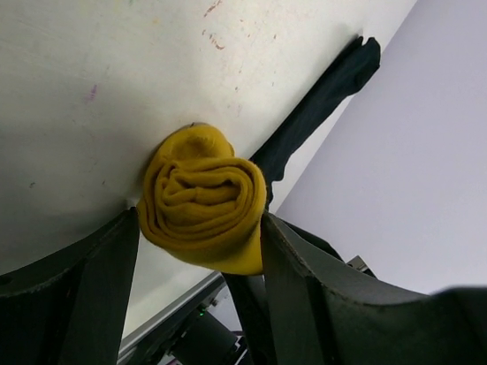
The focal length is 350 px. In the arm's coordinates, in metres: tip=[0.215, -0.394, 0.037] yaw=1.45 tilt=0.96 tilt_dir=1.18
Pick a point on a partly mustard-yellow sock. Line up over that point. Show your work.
Partly mustard-yellow sock: pixel (201, 206)
Where the gripper would land: (155, 186)
Error right in the picture ≈ -0.001 m
Error up in the picture ≈ 0.020 m (measured parallel to the ground, though from here the point appears below the landing spot)
Picture right, in the arm's axes = (cos(yaw), sin(yaw)) = (cos(1.45), sin(1.45)) = (0.121, 0.993)
Picture up, in the arm's axes = (-sin(yaw), cos(yaw)) = (-0.993, 0.121)
Move = error right × picture right + error up × picture up = -0.001 × (0.121, 0.993) + 0.020 × (-0.993, 0.121) = (-0.020, 0.001) m
New position = tip + move = (0.215, -0.394) + (-0.020, 0.001) = (0.195, -0.393) m
Length of the move = √((-0.020)² + 0.001²) = 0.02002 m
Lined up to begin with (within 0.02 m)? 0.02002 ≥ 0.02, so no
